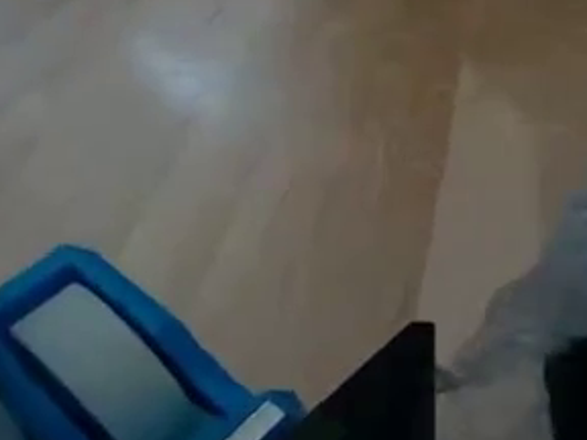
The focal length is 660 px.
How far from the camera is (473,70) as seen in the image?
342 mm

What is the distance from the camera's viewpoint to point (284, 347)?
0.237 metres

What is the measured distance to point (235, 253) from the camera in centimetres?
28.0

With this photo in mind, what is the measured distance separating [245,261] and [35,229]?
0.111 m

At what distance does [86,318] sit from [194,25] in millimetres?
314

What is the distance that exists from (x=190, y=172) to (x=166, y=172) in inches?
0.51

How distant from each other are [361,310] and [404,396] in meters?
0.165

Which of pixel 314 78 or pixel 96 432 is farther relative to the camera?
pixel 314 78

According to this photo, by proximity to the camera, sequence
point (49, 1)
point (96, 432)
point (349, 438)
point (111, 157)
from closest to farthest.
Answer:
point (349, 438) → point (96, 432) → point (111, 157) → point (49, 1)

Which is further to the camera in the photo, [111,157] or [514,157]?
[111,157]

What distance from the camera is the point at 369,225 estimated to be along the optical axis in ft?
0.894

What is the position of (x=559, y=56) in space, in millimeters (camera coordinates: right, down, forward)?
(141, -88, 334)

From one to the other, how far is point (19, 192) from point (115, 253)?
8.3cm

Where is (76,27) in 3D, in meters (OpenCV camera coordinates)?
(-0.146, -0.133, 0.497)

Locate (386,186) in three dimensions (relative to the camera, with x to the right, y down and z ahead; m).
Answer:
(0.041, -0.015, 0.289)

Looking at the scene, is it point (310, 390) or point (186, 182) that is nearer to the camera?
point (310, 390)

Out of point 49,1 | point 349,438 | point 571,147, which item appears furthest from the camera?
point 49,1

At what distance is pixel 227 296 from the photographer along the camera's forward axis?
0.864 feet

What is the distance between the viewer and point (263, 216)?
0.294m

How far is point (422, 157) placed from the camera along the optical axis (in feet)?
0.976

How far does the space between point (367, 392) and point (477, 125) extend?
0.249 m

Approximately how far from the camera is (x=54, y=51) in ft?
1.555

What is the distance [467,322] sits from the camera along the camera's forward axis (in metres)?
0.223
